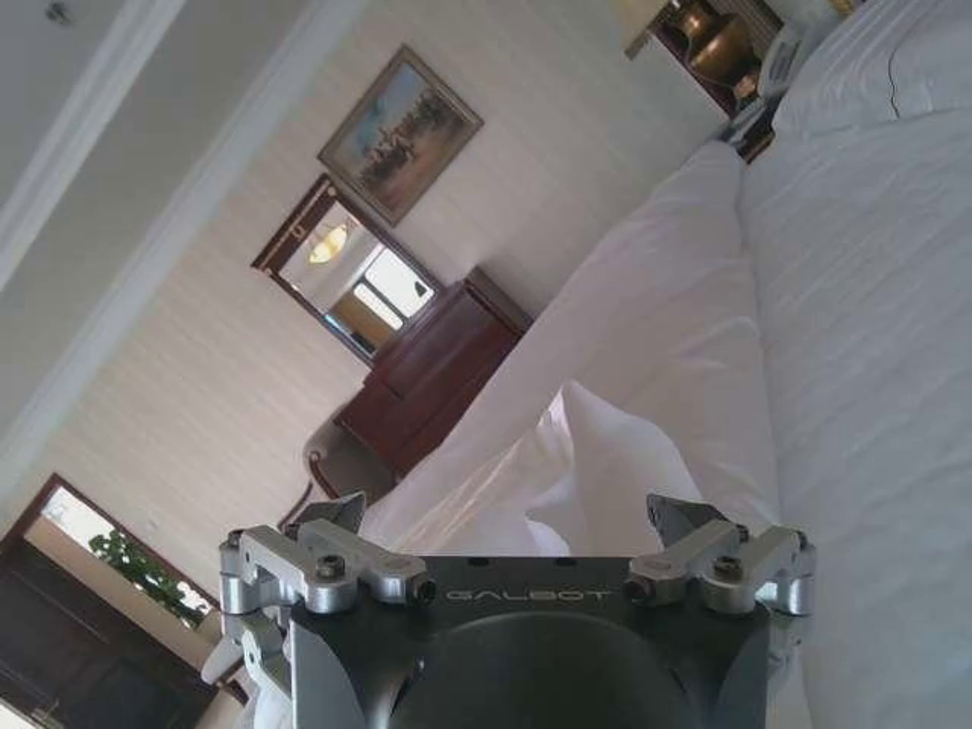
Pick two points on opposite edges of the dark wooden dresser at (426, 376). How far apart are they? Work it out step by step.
Actual size ~ 115.0 cm
Edge pixels: (368, 446), (499, 290)
Size in pixels = sqrt((499 - 368)**2 + (446 - 290)**2) = 204 px
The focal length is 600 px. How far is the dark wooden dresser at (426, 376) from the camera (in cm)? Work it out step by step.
Depth = focal length * actual size / size in pixels = 600 * 115.0 / 204 = 338.2 cm
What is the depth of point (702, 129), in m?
3.131
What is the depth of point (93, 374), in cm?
395.6
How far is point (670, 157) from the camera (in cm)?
319.9
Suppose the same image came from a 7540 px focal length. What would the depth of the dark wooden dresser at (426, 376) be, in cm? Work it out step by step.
Depth = focal length * actual size / size in pixels = 7540 * 115.0 / 204 = 4250.5 cm
